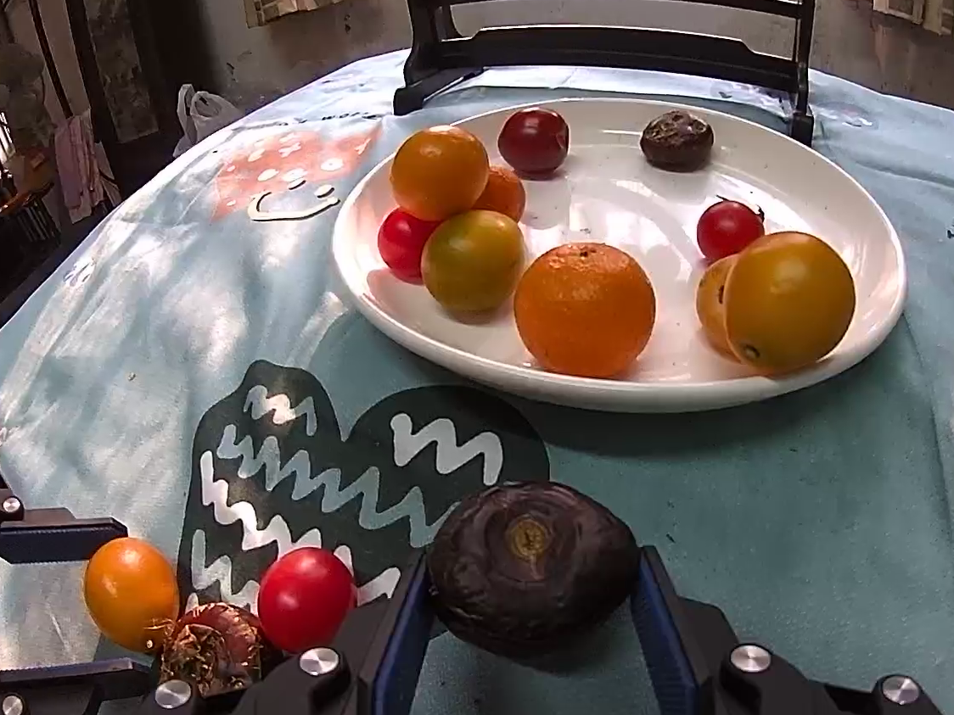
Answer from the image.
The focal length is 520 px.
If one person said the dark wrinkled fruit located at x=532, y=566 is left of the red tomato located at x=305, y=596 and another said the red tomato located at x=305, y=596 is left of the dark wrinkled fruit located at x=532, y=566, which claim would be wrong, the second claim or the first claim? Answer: the first claim
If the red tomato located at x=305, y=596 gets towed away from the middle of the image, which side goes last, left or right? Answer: right
